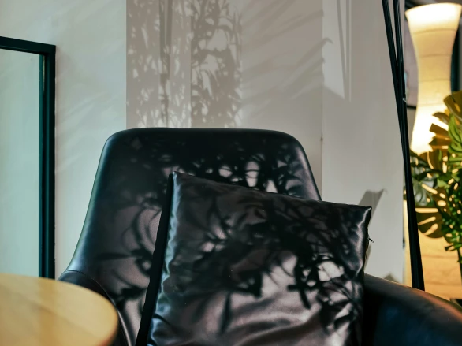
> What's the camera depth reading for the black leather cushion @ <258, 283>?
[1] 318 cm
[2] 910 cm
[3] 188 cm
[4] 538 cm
[3]
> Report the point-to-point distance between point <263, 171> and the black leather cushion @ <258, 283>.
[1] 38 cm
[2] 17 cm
[1]
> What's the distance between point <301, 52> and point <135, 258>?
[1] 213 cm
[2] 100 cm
[2]
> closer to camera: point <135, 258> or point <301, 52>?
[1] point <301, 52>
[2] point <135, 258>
[2]
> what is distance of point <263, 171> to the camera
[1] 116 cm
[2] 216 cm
[2]
